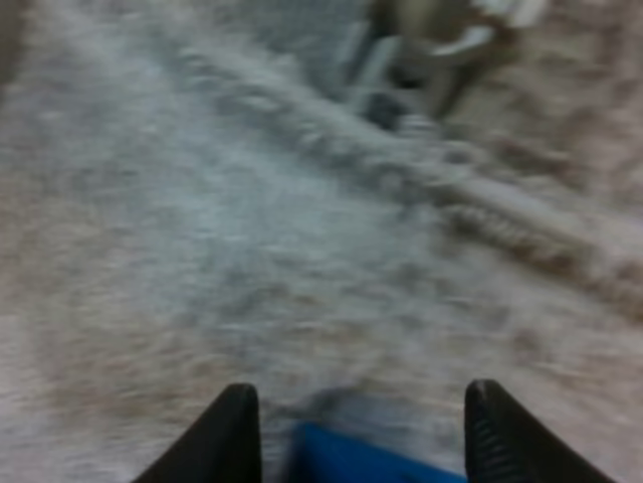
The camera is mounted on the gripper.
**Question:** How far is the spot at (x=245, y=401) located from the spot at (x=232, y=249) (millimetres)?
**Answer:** 37

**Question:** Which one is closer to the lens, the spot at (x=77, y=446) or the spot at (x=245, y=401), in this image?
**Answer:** spot at (x=245, y=401)

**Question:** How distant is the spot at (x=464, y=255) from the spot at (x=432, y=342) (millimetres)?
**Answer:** 20

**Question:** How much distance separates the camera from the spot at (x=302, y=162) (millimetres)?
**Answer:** 122

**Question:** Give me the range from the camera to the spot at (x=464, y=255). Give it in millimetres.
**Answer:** 125

